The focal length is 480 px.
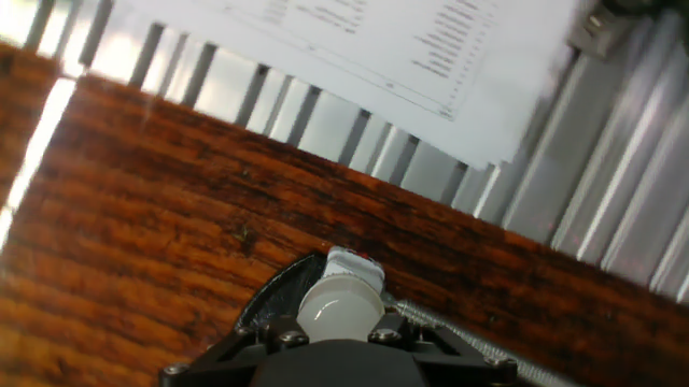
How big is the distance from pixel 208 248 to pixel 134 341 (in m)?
0.090

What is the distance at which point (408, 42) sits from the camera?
0.341m

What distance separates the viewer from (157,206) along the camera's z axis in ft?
1.165

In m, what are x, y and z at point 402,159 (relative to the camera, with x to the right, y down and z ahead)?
(0.039, -0.021, 0.350)

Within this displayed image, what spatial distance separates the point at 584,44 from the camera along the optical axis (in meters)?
0.338

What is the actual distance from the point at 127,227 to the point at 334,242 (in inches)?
5.96

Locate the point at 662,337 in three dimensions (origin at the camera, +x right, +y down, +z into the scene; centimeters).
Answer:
(22.9, 10.8, 35.5)

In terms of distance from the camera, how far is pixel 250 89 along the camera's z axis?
0.348 metres

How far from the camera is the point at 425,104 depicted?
0.343 metres

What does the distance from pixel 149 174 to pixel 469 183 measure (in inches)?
9.13

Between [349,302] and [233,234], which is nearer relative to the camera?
[349,302]

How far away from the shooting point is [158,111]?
1.146 ft

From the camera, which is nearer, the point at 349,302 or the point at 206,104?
the point at 349,302

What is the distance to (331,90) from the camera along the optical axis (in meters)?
0.344

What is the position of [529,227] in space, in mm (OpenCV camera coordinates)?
(131, 28, 352)

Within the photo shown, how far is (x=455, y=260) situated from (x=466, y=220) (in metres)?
0.030

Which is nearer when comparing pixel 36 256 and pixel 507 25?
pixel 507 25

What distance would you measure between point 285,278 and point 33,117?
8.50 inches

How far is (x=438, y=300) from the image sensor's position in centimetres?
35.6

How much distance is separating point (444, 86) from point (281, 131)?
0.120m

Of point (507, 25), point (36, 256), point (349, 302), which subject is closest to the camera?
point (349, 302)

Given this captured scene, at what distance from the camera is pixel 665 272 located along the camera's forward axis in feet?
1.156

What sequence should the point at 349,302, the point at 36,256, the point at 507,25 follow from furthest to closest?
the point at 36,256, the point at 507,25, the point at 349,302
